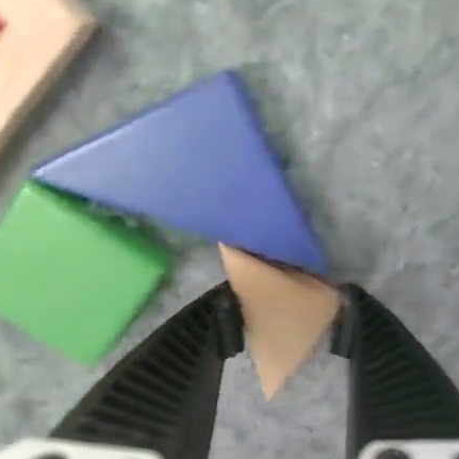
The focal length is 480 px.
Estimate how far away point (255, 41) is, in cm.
9.8
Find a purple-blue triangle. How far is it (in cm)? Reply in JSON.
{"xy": [191, 170], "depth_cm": 10.1}
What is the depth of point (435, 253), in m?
0.12
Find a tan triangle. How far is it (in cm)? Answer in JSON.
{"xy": [280, 328], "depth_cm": 11.6}
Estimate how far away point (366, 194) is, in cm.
11.3
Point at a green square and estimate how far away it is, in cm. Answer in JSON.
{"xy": [67, 269], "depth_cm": 11.1}
